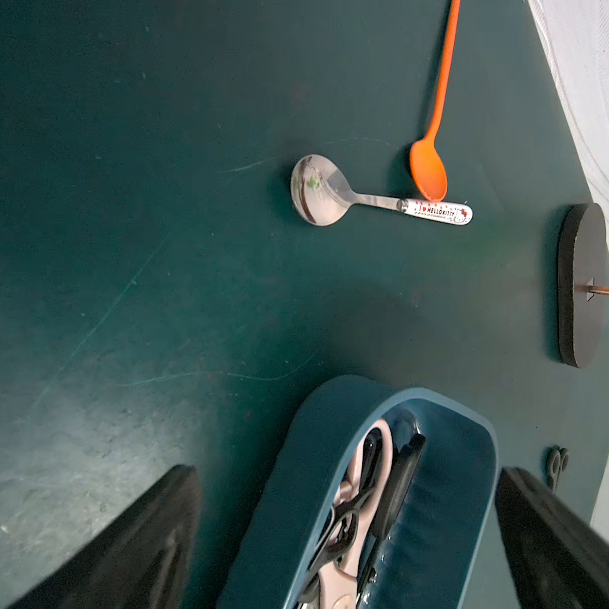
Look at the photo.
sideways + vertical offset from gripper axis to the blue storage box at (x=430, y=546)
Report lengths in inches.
2.4 in to the right, 7.3 in down
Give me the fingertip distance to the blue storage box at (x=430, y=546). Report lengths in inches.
8.4 in
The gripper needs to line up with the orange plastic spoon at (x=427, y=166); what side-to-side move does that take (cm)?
5.6 cm to the right
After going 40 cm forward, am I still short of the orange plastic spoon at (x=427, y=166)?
no
